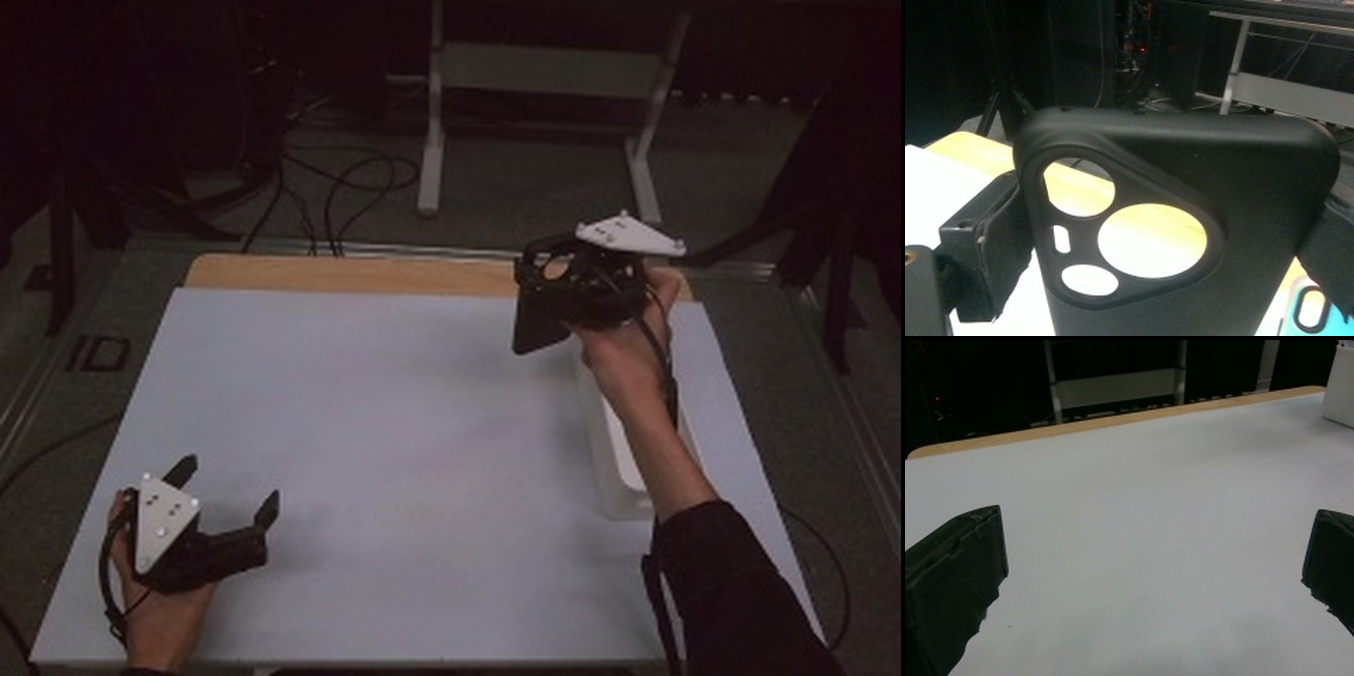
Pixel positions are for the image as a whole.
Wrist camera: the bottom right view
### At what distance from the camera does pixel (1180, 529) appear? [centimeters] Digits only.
25.4

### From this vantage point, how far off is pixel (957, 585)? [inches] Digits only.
2.6

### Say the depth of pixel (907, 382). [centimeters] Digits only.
111.2

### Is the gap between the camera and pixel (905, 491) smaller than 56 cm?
Yes.

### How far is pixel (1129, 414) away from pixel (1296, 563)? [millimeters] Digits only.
404

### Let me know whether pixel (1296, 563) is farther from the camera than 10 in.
No.

